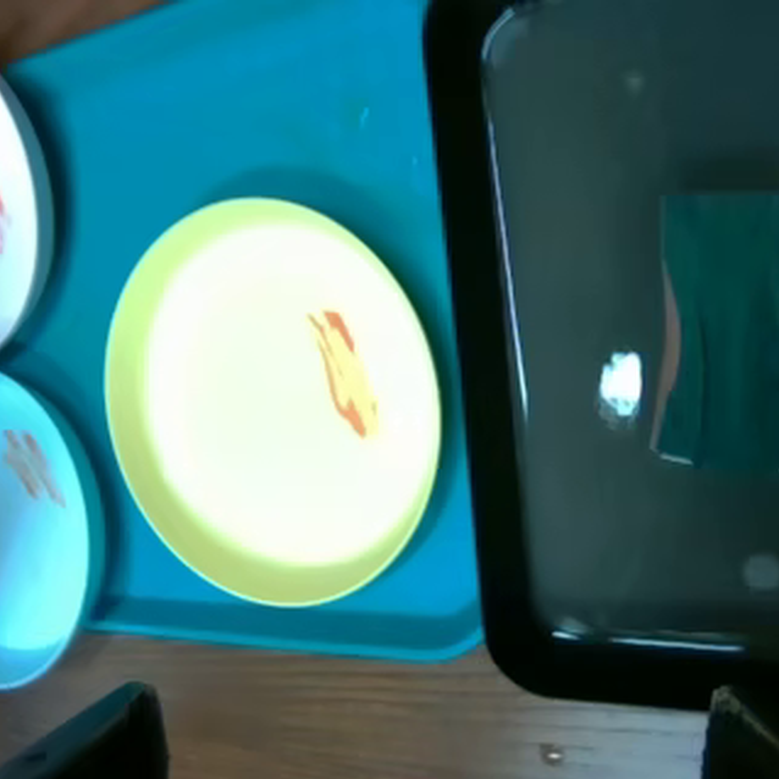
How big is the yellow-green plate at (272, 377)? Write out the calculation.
True span ≈ 18.7 cm
Edge pixels: (273, 201), (273, 604)
Span in pixels = 604 - 201 = 403 px
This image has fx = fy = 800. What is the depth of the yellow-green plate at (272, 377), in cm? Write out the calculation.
Depth = focal length * true span / span in pixels = 800 * 18.7 / 403 = 37.1 cm
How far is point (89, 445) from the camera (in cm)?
44.0
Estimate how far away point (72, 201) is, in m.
0.419
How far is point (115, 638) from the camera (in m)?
0.459
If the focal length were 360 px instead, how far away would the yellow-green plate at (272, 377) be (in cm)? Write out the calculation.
Depth = focal length * true span / span in pixels = 360 * 18.7 / 403 = 16.7 cm
